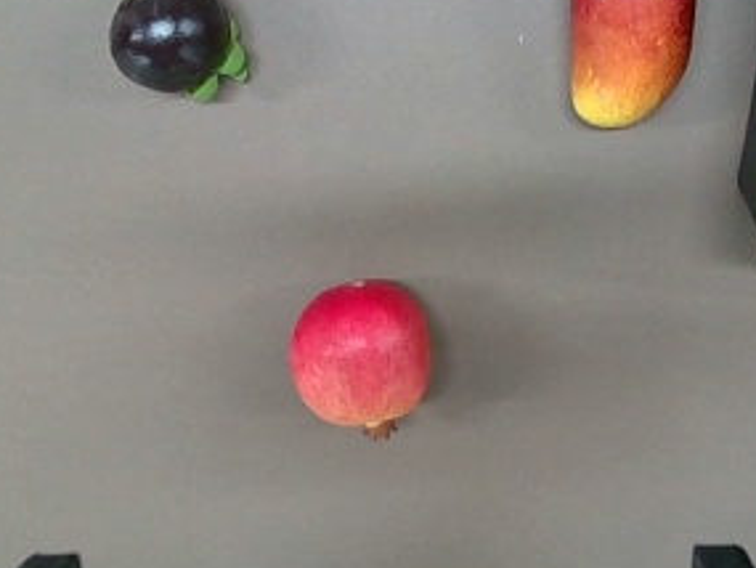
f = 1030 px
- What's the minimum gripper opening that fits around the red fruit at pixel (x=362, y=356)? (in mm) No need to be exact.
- About 76 millimeters.
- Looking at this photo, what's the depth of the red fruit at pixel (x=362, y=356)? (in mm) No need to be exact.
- About 532 millimeters.
